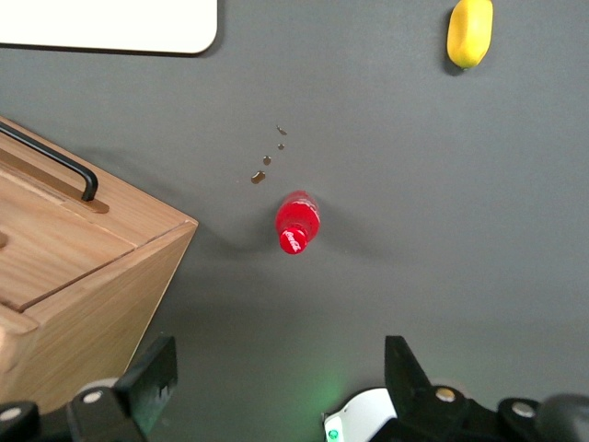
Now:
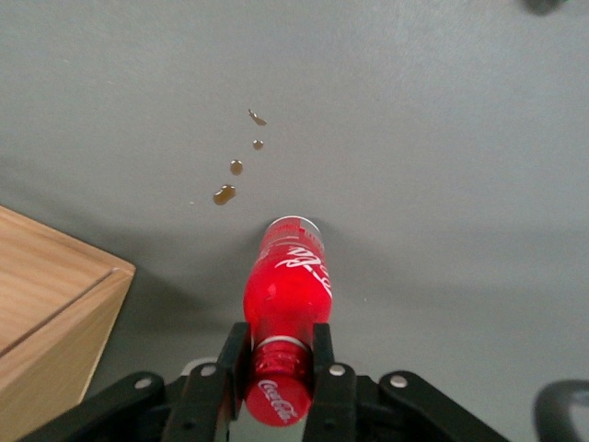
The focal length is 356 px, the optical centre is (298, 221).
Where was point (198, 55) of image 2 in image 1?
[248, 92]
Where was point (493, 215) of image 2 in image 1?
[430, 197]
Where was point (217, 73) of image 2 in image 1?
[259, 102]
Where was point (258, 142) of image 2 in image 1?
[281, 145]
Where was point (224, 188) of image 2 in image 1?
[258, 173]
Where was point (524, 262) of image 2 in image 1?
[452, 231]
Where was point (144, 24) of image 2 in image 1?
[217, 73]
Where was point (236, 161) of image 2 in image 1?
[266, 157]
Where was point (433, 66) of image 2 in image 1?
[389, 103]
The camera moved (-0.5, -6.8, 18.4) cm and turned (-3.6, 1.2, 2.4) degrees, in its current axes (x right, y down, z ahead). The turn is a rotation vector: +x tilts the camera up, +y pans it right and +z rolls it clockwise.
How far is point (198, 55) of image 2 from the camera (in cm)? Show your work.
Match in image 1: (248, 92)
Lens distortion: small
Corrected for the turn = (248, 92) rotated by (3.6, -1.2, -2.4) degrees = (233, 68)
Shift in x = 233 - 198 = 35 px
Pixels from centre = 233 - 298 = -65 px
Depth = (focal length * move right - pixels from centre * move ahead) / shift = (356 * (-0.5) - (-65) * 18.4) / 35 = (-178 - (-1196)) / 35 = 1018 / 35 = 29.1 cm
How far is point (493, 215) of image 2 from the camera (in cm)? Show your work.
Match in image 1: (430, 197)
Lens distortion: small
Corrected for the turn = (430, 197) rotated by (3.6, -1.2, -2.4) degrees = (421, 169)
Shift in x = 421 - 493 = -72 px
Pixels from centre = 421 - 298 = 123 px
Depth = (focal length * move right - pixels from centre * move ahead) / shift = (356 * (-0.5) - 123 * 18.4) / (-72) = (-178 - 2263.2) / (-72) = -2441.2 / (-72) = 33.9 cm
